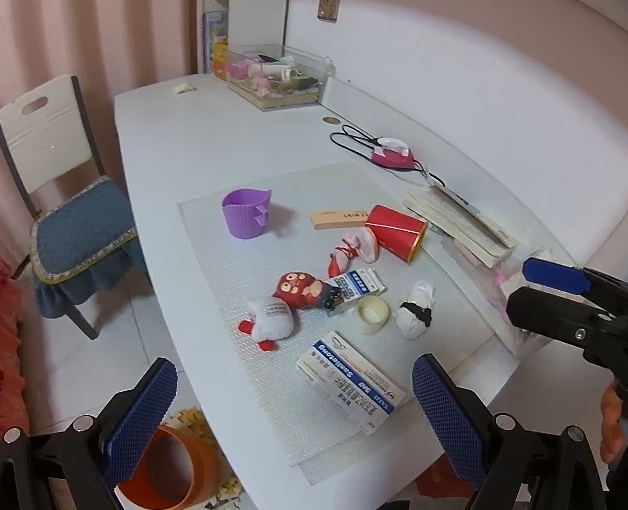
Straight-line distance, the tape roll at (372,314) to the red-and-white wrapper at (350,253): 9.2 cm.
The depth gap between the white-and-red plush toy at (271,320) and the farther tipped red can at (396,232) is 9.0 cm.
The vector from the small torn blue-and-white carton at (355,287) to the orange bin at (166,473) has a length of 79.1 cm.
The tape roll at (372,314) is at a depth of 34.0 cm.
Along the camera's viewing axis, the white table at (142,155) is 53.9 cm out.
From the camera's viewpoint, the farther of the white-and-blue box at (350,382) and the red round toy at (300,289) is the red round toy.
